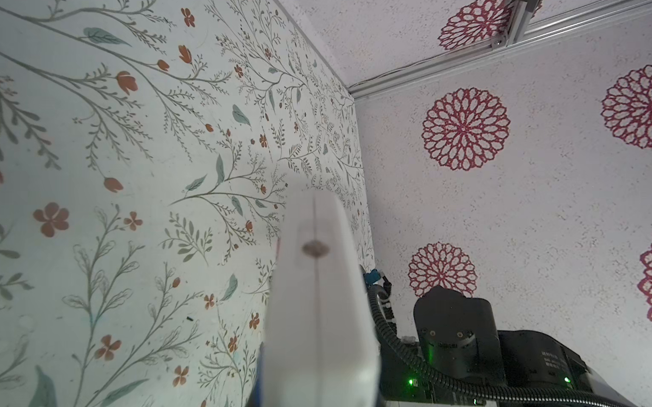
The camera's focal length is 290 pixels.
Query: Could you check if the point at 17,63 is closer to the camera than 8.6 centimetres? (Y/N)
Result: N
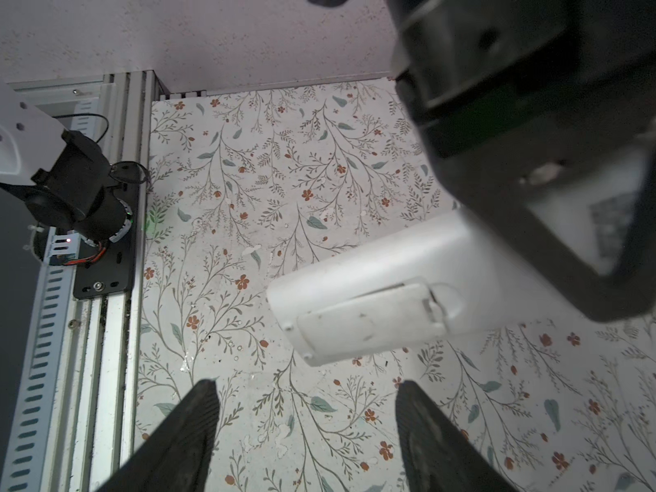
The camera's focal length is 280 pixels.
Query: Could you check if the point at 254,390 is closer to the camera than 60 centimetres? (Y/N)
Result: Y
